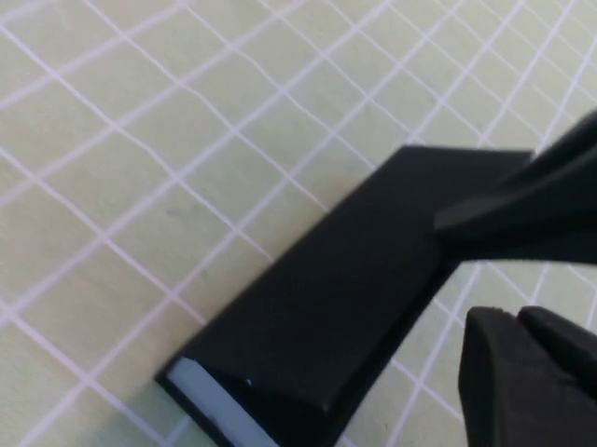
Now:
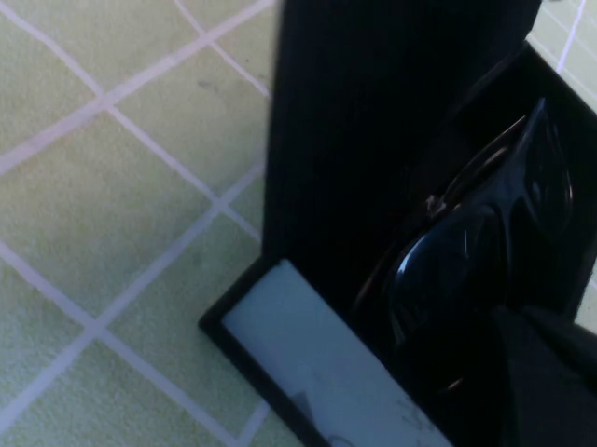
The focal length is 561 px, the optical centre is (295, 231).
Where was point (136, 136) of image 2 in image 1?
[122, 257]
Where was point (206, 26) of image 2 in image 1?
[174, 167]
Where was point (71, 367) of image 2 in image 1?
[79, 405]
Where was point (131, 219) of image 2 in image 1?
[116, 314]
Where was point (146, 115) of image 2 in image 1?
[129, 241]
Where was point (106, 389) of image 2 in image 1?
[98, 417]
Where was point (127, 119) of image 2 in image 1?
[116, 247]
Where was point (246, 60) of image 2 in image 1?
[201, 188]
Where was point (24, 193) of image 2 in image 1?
[55, 304]
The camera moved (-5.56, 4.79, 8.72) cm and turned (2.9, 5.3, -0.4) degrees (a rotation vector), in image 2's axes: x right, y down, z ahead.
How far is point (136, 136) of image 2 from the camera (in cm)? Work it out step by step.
In image 1: (122, 257)
Lens distortion: small
With the camera's turn undone = (122, 257) rotated by (-2.9, -5.3, 0.4) degrees = (62, 285)
Parallax in y = 285 - 136 = 149 px
Pixels from centre = 285 - 231 = 54 px
Depth = (focal length * move down - pixels from centre * move ahead) / parallax = (561 * 4.79 - 54 * 8.72) / 149 = (2687.19 - 470.88) / 149 = 2216.31 / 149 = 14.9 cm
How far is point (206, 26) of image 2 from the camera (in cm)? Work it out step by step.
In image 1: (174, 167)
Lens distortion: small
With the camera's turn undone = (174, 167) rotated by (-2.9, -5.3, 0.4) degrees = (119, 193)
Parallax in y = 193 - 26 = 167 px
Pixels from centre = 193 - 231 = -38 px
Depth = (focal length * move down - pixels from centre * move ahead) / parallax = (561 * 4.79 - (-38) * 8.72) / 167 = (2687.19 - (-331.36)) / 167 = 3018.55 / 167 = 18.1 cm
